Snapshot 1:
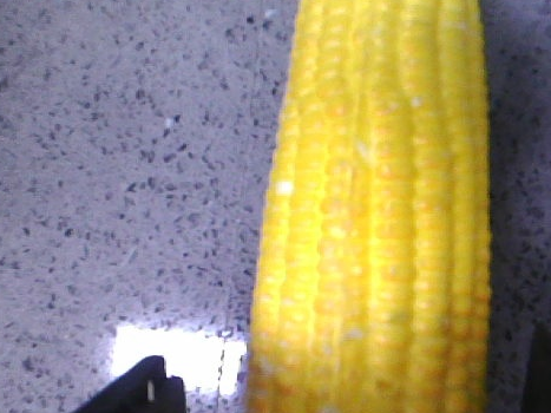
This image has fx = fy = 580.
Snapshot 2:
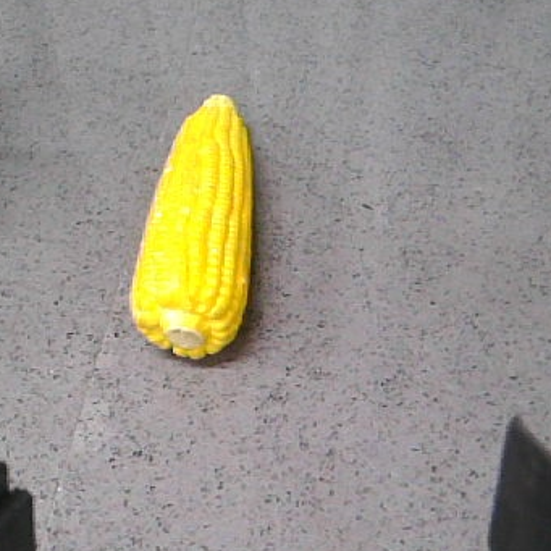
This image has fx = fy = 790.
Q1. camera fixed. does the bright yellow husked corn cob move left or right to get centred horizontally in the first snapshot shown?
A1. left

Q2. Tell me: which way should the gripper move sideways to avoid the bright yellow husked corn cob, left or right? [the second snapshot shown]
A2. right

